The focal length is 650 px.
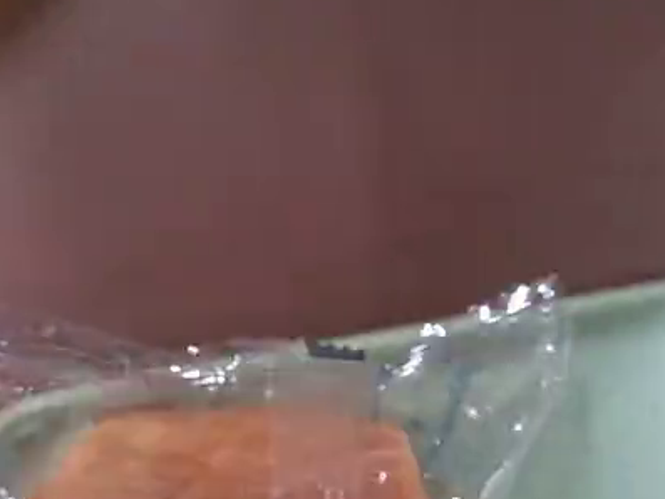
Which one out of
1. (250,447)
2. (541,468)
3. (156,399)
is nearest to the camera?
(250,447)

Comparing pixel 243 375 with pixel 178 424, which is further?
pixel 243 375

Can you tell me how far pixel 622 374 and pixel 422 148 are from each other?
0.08 meters

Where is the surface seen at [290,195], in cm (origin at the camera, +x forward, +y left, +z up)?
(16.1, 1.0, 1.3)

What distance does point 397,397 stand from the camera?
159 mm

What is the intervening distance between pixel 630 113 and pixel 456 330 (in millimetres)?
68

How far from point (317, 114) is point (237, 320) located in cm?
5.4

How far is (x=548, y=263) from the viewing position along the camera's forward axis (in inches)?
6.59

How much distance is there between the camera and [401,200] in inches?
6.44

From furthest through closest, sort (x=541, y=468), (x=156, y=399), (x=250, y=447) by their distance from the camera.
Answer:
1. (x=541, y=468)
2. (x=156, y=399)
3. (x=250, y=447)

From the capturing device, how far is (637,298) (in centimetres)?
16.6

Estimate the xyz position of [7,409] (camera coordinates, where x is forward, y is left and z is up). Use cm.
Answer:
(14.6, 7.7, -3.8)

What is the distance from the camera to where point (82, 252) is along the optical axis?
0.518 feet

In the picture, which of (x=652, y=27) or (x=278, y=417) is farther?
(x=652, y=27)

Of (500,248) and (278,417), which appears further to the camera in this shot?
(500,248)

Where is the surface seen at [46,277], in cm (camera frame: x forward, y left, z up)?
(15.7, 7.1, -0.7)

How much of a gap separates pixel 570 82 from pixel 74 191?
0.12 m

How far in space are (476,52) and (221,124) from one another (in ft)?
0.21

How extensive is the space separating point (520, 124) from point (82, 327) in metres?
0.12

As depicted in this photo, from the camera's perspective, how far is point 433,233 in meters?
0.17

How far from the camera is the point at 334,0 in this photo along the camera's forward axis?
0.525ft

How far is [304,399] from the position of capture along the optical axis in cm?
15.5

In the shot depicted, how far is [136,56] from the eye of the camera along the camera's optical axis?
0.515 ft
